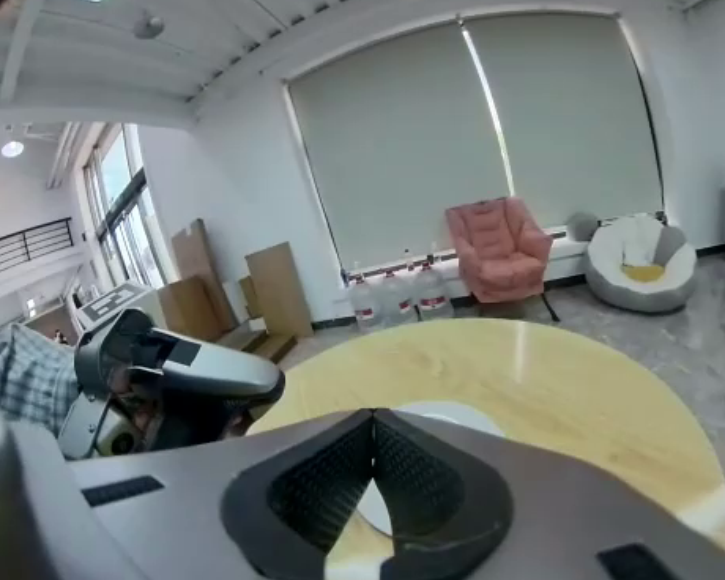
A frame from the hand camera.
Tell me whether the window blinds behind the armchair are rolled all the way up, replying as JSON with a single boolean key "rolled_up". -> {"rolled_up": false}
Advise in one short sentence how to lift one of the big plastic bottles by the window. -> Grip it firmly by the neck and support its base, keeping it upright in case it holds liquid.
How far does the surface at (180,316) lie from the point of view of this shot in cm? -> 203
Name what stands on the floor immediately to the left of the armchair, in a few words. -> large clear plastic bottles
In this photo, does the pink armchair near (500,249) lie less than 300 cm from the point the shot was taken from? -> yes
